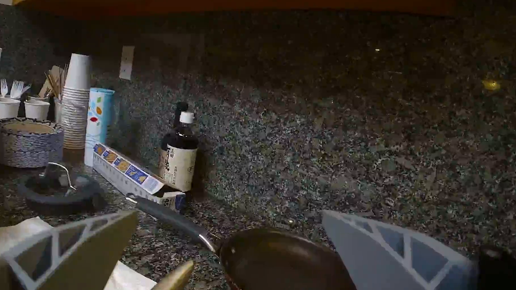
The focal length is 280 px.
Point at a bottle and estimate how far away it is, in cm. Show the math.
Position in the image: (176, 166)
Opposite edges: (161, 148), (196, 152)
Apparent size = √((196 - 161)² + (152 - 148)²) = 35 px
Real size ≈ 8.0 cm
Depth = focal length · real size / apparent size = 280 · 8.0 / 35 = 64.0 cm
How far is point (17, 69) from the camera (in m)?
0.987
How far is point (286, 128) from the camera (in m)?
0.559
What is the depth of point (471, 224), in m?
0.366
